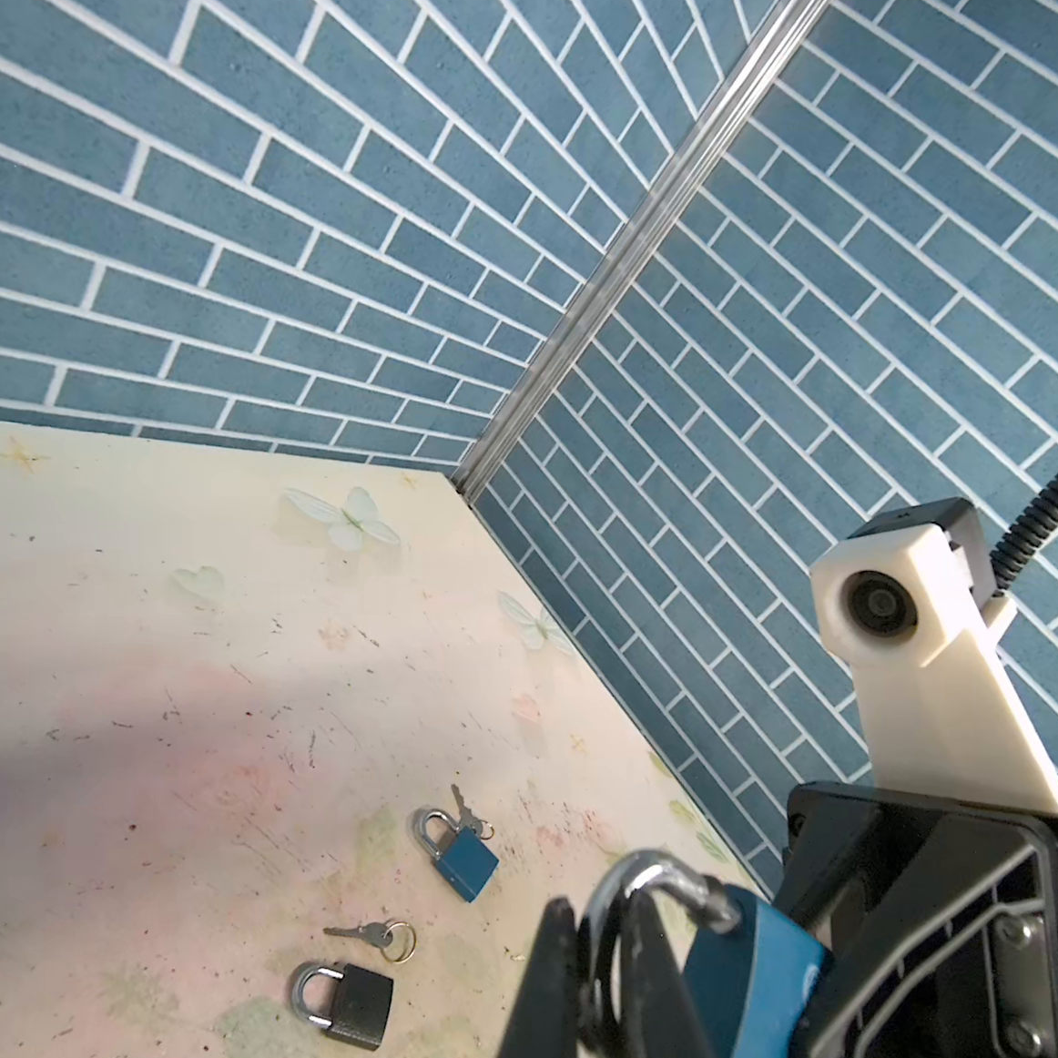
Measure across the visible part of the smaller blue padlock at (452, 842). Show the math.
Physical size ≈ 6.6 cm
Opposite edges: (429, 808), (484, 888)
Apparent size = √((484 - 429)² + (888 - 808)²) = 97 px
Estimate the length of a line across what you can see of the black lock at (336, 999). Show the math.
Physical size ≈ 5.3 cm
Opposite edges: (291, 984), (387, 1016)
Apparent size = √((387 - 291)² + (1016 - 984)²) = 101 px
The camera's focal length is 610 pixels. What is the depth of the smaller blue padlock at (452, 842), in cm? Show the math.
Depth = focal length · physical size / apparent size = 610 · 6.6 / 97 = 41.5 cm
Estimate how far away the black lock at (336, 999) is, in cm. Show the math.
Depth = focal length · physical size / apparent size = 610 · 5.3 / 101 = 32.0 cm
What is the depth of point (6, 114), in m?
0.33
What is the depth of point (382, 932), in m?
0.37
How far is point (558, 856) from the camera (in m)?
0.51
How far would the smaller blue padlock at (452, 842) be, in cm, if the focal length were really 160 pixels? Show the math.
Depth = focal length · physical size / apparent size = 160 · 6.6 / 97 = 10.9 cm
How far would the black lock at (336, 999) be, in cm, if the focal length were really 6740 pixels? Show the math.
Depth = focal length · physical size / apparent size = 6740 · 5.3 / 101 = 353.7 cm
